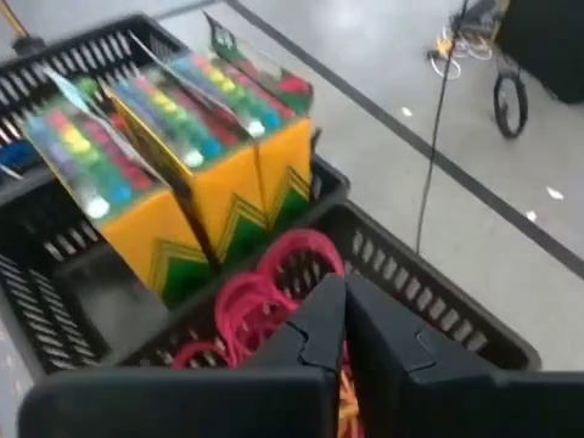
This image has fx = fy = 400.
**The spot at (551, 292) and the spot at (442, 83): which of them is farther from the lens?**
the spot at (442, 83)

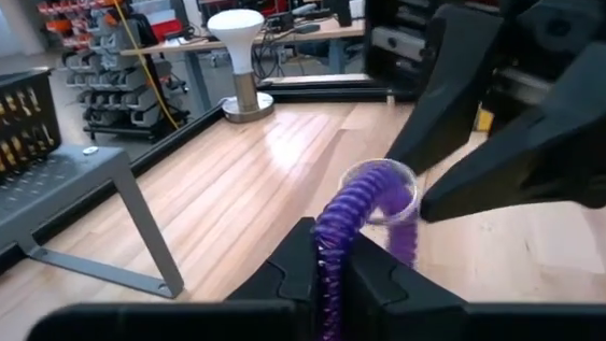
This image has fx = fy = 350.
**The spot at (65, 69) and the spot at (534, 211): which of them is farther from the lens?**
the spot at (65, 69)

